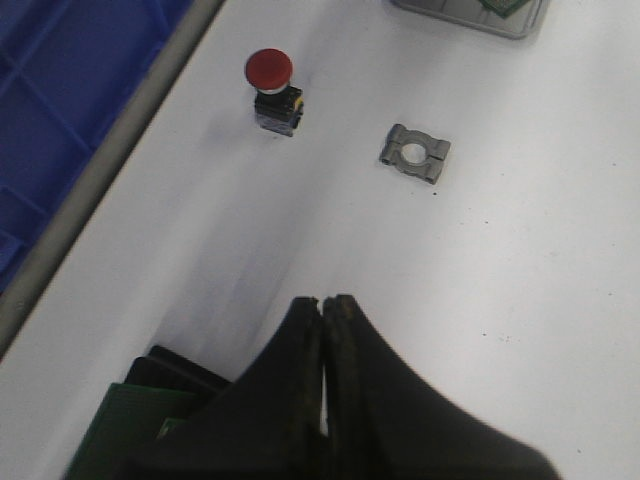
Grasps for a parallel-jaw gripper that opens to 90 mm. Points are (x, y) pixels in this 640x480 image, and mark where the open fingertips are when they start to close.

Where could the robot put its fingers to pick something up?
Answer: [[400, 184], [427, 126]]

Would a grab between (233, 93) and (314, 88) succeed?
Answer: Yes

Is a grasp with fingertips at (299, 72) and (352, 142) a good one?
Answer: No

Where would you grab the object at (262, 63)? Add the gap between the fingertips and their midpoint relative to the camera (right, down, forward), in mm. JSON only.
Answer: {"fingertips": [[240, 99], [307, 81]], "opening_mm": 59, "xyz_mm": [-40, -109, 418]}

